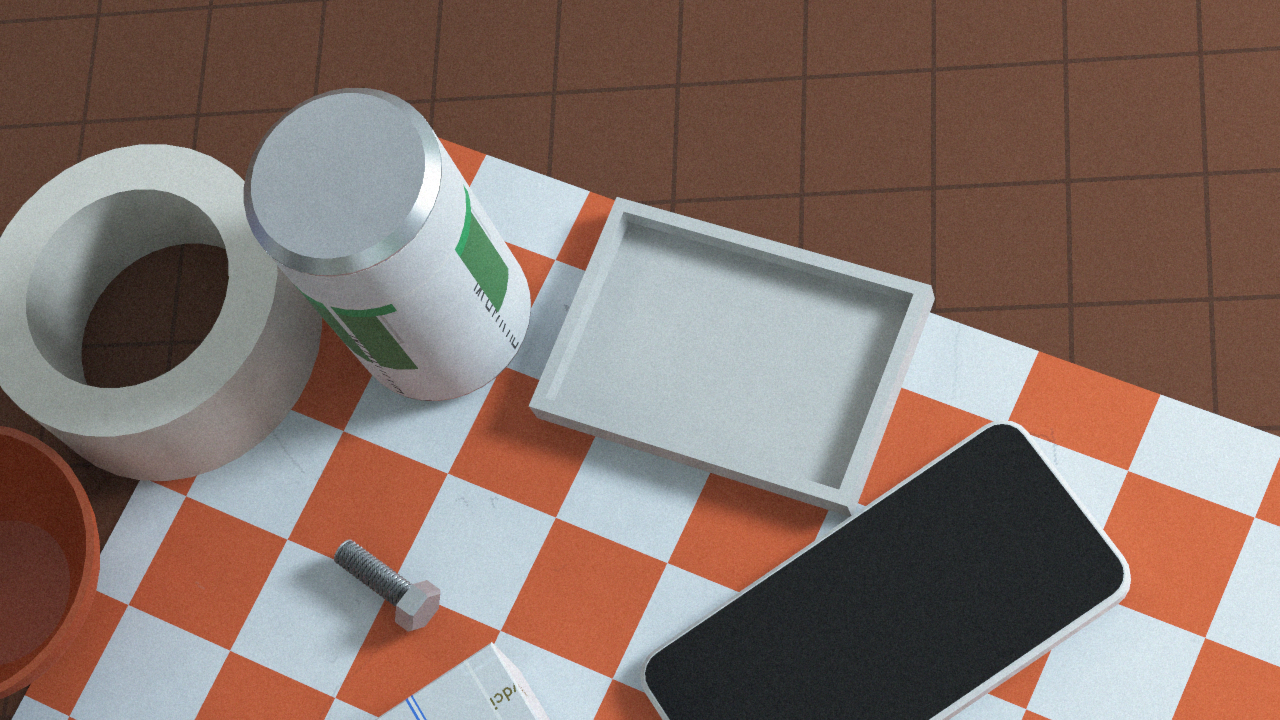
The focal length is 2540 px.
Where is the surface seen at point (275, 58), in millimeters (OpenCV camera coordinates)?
(-140, -116, 975)

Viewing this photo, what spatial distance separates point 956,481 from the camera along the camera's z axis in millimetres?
846

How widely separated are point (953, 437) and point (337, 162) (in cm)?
22.7

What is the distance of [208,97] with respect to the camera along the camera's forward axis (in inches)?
38.38

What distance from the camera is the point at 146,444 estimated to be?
88.3 cm

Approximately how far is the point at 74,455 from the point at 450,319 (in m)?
0.172

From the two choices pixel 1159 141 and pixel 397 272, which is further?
pixel 1159 141

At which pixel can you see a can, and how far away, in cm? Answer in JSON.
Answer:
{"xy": [388, 243], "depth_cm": 79.6}

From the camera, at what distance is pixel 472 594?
0.877 meters

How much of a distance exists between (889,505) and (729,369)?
0.078 m

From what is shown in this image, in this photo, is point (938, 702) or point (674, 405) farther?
point (674, 405)

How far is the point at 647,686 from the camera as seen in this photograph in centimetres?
84.3

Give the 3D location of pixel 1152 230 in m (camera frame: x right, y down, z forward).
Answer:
(0.176, -0.044, 0.873)

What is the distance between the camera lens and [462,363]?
878 millimetres

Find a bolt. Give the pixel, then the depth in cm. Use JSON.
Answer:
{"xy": [391, 586], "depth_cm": 87.1}

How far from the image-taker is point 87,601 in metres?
0.869

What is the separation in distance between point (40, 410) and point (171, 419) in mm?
49

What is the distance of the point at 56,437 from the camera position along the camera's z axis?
0.935 m
